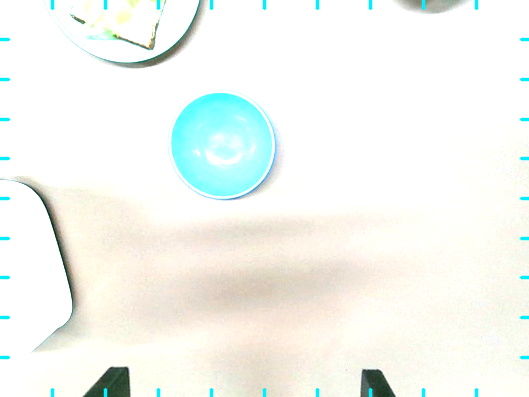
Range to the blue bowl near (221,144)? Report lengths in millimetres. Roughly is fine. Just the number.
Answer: 536
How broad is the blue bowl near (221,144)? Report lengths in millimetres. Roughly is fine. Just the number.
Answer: 137
